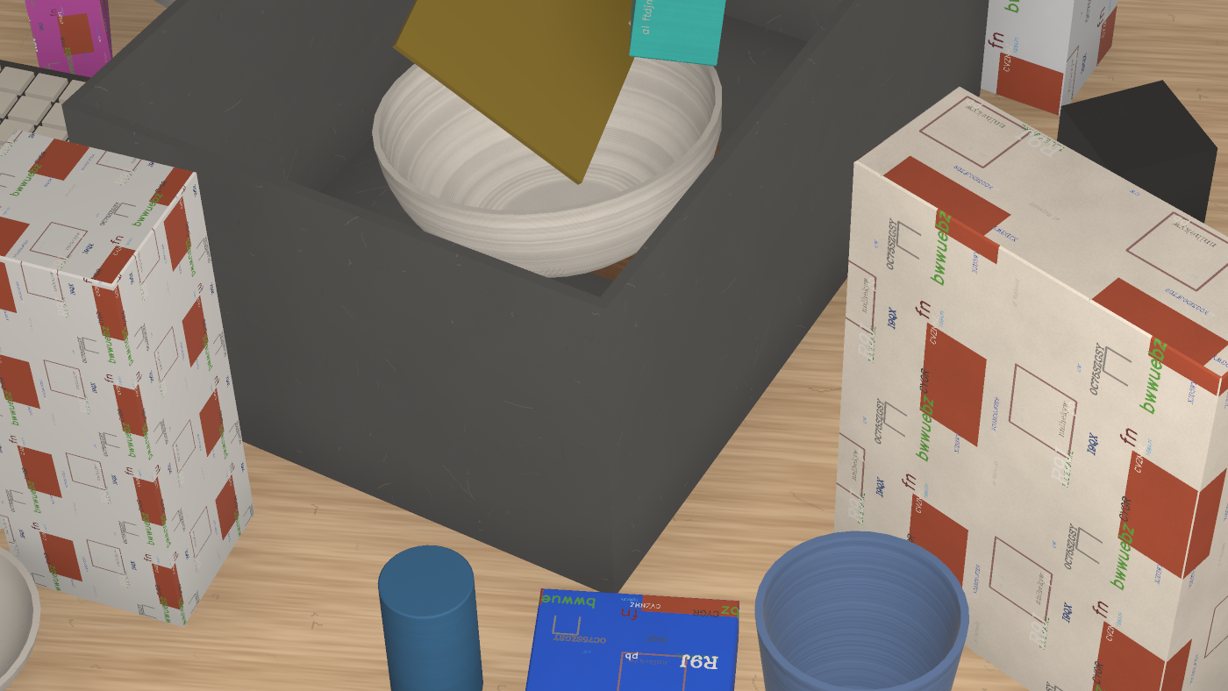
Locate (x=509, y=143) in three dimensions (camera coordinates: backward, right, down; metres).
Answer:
(-1.264, -0.049, -0.095)

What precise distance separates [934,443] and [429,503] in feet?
0.77

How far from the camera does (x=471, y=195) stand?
4.087 feet

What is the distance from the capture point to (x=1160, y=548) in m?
0.99

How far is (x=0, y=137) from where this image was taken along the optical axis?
53.05 inches

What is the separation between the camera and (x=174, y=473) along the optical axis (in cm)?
109.5

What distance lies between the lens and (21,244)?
3.344 ft

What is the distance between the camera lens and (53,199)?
1.04 metres

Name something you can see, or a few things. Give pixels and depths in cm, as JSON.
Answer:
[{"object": "tile", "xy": [529, 67], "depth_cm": 120.1}, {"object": "cylinder", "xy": [431, 621], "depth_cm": 105.8}]

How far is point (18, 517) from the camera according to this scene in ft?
3.71

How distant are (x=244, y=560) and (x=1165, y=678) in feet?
1.30

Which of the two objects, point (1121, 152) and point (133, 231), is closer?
point (133, 231)

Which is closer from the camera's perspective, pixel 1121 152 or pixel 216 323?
pixel 216 323

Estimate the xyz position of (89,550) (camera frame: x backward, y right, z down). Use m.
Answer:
(-1.127, -0.218, 0.085)

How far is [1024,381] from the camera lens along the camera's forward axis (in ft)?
3.29

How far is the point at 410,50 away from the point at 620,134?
134 mm

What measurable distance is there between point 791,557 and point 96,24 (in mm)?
551

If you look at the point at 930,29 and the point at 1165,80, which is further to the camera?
the point at 1165,80
